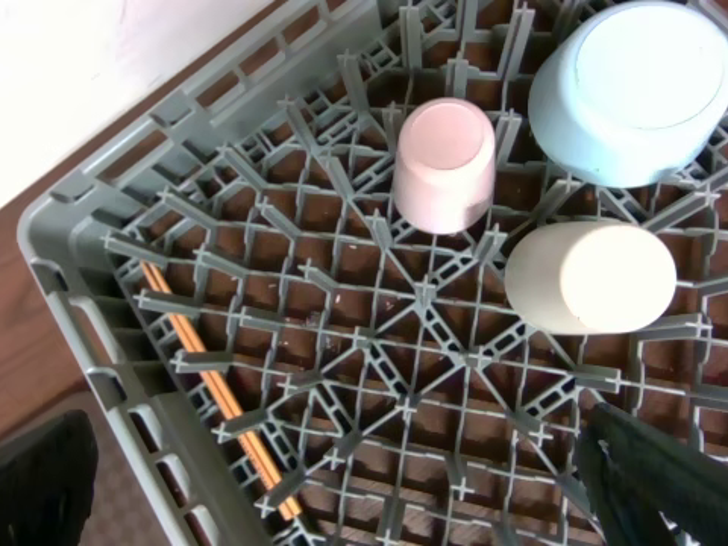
From the camera, how far is the spot at x=125, y=422?
~12.2 in
Depth of the spot at x=76, y=178 from the viewer?
~13.6 in
Farther one, the spot at x=517, y=340 or the spot at x=59, y=467?
the spot at x=517, y=340
What distance separates the spot at x=722, y=304 from the camera?
~14.3 in
Judging from the image, how far is the spot at x=59, y=467 from the spot at x=28, y=379?
~17.1 in
Where along the depth axis is the spot at x=28, y=379, counting from the camera?
~16.8 in
How far does the camera sit from the spot at x=156, y=223?
~16.5 in
